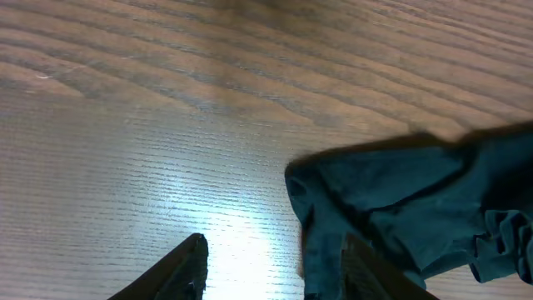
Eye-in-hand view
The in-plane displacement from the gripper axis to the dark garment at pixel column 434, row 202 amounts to 14 cm to the right and 7 cm down.
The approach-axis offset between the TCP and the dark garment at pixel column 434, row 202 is 11 cm.
